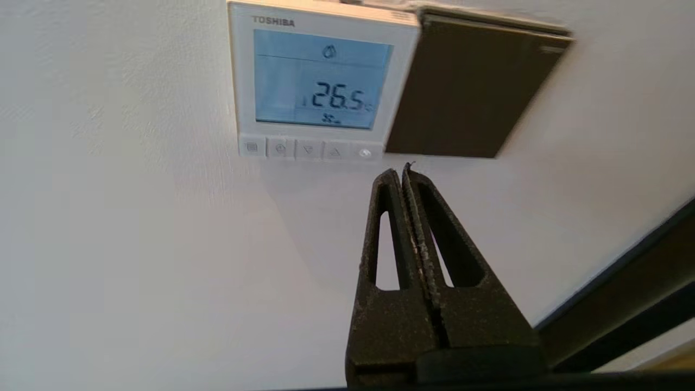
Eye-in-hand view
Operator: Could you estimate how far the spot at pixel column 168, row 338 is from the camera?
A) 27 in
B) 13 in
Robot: B)
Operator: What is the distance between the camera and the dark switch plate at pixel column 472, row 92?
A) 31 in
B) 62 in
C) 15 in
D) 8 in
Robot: D)
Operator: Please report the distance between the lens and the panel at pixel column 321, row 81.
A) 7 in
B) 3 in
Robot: A)
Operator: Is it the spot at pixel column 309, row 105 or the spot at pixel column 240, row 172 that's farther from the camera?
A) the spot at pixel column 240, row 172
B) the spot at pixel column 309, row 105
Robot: A)
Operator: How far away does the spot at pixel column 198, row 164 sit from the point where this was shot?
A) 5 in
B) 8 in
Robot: B)
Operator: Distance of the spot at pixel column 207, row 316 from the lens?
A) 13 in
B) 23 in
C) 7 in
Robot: A)
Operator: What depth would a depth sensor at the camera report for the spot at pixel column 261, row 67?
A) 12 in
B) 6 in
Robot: B)
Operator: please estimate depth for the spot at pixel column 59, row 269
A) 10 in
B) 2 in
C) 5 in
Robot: A)
